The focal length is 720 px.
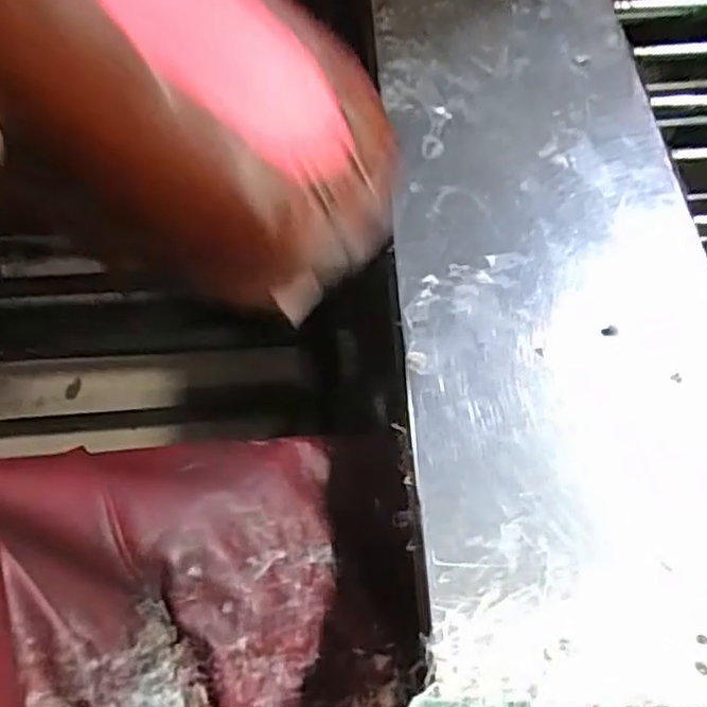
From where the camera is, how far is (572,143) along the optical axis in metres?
0.529

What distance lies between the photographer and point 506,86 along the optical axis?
565 millimetres

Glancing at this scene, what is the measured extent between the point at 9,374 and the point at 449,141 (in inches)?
37.53

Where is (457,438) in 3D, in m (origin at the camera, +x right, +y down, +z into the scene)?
(0.062, 0.050, 0.424)

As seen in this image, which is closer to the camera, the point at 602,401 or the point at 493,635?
the point at 493,635

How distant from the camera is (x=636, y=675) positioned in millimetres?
342

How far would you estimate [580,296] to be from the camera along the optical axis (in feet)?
1.529

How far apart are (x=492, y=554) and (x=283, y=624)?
16.2cm

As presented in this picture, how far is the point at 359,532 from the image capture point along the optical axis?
534 millimetres

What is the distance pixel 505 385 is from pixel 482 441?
0.129 ft

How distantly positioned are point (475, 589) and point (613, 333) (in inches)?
7.32

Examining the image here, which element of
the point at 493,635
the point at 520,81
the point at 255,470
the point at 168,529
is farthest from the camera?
the point at 520,81

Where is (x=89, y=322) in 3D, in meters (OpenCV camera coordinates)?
(-0.309, -0.036, 0.860)

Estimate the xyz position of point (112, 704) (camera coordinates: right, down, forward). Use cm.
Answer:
(-14.6, 21.5, 44.6)

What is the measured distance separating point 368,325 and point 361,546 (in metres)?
0.454

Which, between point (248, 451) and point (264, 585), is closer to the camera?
point (264, 585)

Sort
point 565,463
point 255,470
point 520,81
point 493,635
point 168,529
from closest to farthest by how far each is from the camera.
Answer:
1. point 493,635
2. point 565,463
3. point 168,529
4. point 255,470
5. point 520,81

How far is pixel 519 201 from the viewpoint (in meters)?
0.501

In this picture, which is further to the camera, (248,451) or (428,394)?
(248,451)

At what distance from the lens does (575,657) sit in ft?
1.152

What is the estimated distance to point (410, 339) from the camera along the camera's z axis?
0.459 meters

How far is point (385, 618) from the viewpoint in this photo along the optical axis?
0.499 m

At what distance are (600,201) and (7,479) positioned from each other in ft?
1.436
